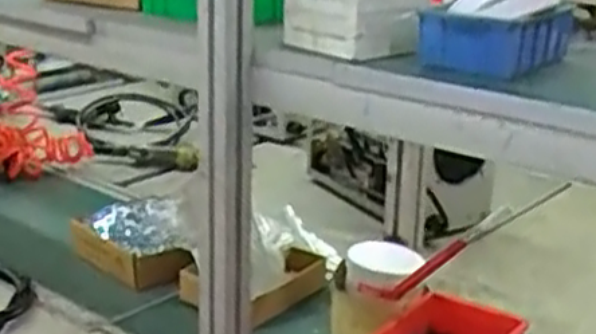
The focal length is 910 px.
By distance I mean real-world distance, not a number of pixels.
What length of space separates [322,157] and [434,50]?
3.049 ft

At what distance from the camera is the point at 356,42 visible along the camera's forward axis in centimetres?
82.5

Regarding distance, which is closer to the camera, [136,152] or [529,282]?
[529,282]

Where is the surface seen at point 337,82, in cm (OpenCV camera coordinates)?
(3.7, -8.0, 85.7)

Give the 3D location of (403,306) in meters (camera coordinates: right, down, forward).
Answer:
(0.129, 0.171, 1.116)

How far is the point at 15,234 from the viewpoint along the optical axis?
1.458 metres

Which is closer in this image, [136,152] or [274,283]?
[274,283]

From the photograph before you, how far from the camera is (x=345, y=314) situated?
114.3 cm

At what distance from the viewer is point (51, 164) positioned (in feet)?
5.799

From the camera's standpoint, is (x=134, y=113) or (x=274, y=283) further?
(x=134, y=113)

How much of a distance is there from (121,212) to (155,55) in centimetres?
44.0

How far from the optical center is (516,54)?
77.8 centimetres

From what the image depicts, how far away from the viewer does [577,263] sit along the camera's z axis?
137.1 centimetres

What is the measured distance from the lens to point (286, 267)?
1.293 metres

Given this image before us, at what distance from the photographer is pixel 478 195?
1.484 meters

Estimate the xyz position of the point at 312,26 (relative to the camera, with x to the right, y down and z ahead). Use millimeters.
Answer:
(14, -136, 875)

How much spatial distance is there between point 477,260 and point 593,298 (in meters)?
0.197

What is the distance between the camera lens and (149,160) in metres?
1.808

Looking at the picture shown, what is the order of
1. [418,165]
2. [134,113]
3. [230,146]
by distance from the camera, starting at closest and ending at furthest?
[230,146] → [418,165] → [134,113]

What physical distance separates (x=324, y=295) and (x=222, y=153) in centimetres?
38.7

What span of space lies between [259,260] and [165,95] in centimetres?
89.6

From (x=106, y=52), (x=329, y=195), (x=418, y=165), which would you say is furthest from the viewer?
(x=329, y=195)

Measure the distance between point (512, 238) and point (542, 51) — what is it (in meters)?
0.695
